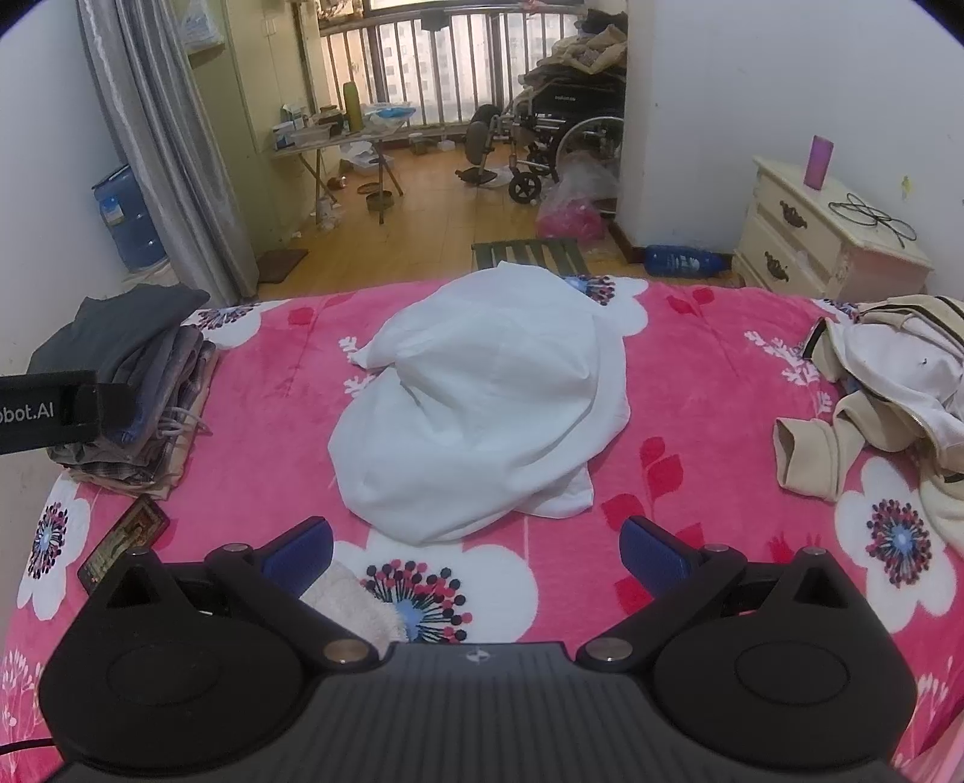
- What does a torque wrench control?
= How tightly a bolt is turned
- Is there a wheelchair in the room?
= Yes, near the railing.
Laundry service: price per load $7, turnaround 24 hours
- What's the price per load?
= The price per load is $7.
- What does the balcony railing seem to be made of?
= The railing seems to be made of metal.
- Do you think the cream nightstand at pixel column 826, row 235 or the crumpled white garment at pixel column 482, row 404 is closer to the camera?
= crumpled white garment
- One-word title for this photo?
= Laundry
